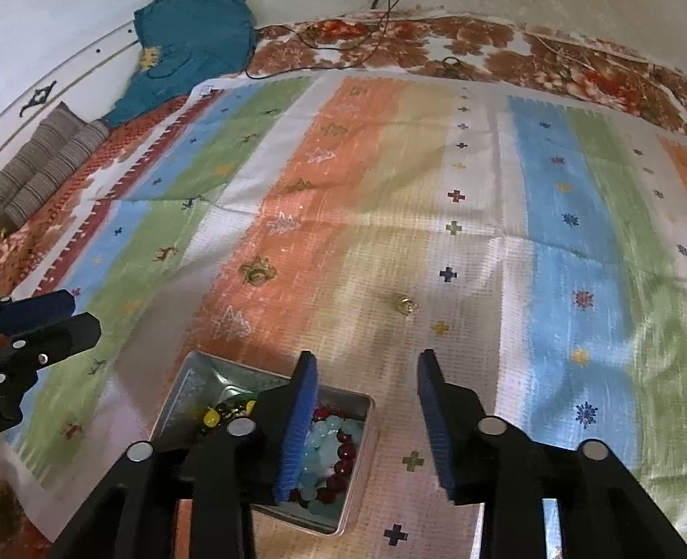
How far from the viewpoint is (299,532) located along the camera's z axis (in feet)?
0.653

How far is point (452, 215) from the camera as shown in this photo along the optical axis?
0.357 meters

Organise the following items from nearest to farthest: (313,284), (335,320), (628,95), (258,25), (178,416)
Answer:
1. (178,416)
2. (335,320)
3. (313,284)
4. (628,95)
5. (258,25)

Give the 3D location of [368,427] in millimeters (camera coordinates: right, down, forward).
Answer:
(14, 88, 193)

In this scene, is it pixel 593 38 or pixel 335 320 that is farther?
pixel 593 38

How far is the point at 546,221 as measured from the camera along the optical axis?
33.9 centimetres

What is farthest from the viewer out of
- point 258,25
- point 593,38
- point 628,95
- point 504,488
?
point 258,25

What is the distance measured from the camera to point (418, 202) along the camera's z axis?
37.6 centimetres

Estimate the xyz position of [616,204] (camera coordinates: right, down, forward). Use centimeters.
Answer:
(35.6, -10.0, 34.5)

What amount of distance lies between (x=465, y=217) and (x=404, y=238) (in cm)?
7.3

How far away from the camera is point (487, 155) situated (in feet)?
1.373

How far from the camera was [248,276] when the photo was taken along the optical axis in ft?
1.166

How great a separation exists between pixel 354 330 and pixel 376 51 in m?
0.696

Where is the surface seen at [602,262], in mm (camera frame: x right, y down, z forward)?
(276, -18, 296)

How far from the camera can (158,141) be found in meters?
0.601

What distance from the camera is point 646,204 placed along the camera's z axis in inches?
13.38

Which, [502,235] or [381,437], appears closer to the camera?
[381,437]

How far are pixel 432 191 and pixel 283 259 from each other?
18.6cm

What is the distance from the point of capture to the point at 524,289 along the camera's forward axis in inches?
11.54

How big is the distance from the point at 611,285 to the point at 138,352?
19.28 inches

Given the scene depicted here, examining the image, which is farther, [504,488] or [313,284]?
[313,284]

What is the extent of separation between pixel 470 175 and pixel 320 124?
255mm

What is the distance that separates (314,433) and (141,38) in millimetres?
1270
